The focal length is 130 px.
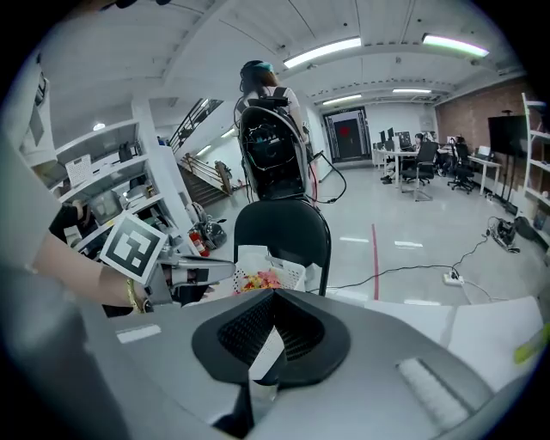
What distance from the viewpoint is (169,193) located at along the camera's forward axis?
1369 millimetres

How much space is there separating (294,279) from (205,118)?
16.058 ft

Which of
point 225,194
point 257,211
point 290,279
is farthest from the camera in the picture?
point 225,194

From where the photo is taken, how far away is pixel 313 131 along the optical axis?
333.2 cm

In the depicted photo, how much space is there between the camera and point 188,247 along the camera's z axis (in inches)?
50.52

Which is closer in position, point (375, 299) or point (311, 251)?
point (311, 251)

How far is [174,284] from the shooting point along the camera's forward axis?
4.99 inches

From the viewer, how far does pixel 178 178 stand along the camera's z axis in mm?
2934

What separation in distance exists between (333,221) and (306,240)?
151.2 centimetres

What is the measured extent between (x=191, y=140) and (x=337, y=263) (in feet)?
19.974

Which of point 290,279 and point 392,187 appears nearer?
point 290,279

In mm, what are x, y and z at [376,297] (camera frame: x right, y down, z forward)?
(699, 509, 689)

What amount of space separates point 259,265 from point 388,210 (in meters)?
2.041

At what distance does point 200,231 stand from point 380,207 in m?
2.745

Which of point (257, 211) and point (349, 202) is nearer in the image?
point (257, 211)

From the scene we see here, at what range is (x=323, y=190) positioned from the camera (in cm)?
308.4

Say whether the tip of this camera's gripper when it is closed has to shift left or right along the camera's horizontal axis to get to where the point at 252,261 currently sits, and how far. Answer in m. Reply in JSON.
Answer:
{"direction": "left", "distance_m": 0.085}

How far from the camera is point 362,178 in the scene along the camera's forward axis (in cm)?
323.6

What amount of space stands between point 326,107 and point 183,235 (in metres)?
5.910

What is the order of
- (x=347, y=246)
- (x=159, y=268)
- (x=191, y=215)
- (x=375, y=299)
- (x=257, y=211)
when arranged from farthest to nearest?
(x=191, y=215)
(x=347, y=246)
(x=375, y=299)
(x=257, y=211)
(x=159, y=268)

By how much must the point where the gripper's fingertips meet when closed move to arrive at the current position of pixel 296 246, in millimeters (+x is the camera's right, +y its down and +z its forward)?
(75, 20, 312)

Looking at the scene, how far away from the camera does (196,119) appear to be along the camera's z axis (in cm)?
363.0

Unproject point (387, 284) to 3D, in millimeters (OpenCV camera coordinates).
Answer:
(825, 450, 731)

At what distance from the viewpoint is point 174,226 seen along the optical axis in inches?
57.04

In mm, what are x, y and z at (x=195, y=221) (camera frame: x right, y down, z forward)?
(-1400, -46, 2079)

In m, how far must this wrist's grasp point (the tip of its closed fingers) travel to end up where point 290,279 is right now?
0.349

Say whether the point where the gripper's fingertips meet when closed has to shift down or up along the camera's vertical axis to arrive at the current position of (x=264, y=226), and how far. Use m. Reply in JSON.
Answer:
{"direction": "up", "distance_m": 0.043}
